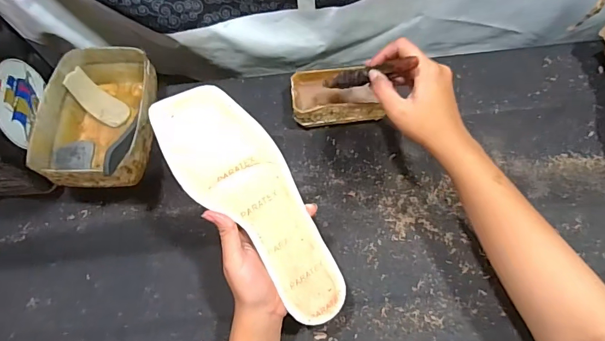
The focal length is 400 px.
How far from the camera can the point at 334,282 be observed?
0.392 metres

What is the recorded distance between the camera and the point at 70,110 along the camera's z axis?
1.755 feet

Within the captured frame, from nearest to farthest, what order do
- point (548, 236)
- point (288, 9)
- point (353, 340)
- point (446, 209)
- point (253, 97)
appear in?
point (548, 236) → point (353, 340) → point (446, 209) → point (253, 97) → point (288, 9)

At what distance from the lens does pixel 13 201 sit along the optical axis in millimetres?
539

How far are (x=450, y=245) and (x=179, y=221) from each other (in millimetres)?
338

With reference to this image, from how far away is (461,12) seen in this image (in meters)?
0.781

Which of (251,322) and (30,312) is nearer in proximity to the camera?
(251,322)

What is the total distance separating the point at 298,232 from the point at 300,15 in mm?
452

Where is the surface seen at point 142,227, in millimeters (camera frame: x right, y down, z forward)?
(-208, 74, 527)

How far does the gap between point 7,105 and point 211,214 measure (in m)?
0.282

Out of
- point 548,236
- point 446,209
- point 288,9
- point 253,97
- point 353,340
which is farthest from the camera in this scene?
point 288,9

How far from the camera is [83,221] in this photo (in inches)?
21.31

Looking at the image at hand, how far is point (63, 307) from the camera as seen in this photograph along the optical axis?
1.520 feet

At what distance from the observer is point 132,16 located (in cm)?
63.7

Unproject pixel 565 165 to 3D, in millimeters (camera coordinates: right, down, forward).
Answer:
(352, -7, 536)

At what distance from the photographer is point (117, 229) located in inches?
20.78

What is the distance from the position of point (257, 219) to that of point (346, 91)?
0.252 metres

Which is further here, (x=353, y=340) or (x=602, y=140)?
(x=602, y=140)

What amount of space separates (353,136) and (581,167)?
0.998ft

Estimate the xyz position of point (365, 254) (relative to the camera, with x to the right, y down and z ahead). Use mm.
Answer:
(73, 98, 470)

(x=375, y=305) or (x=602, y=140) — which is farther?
(x=602, y=140)

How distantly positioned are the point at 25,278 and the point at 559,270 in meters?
0.568

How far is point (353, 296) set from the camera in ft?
1.488
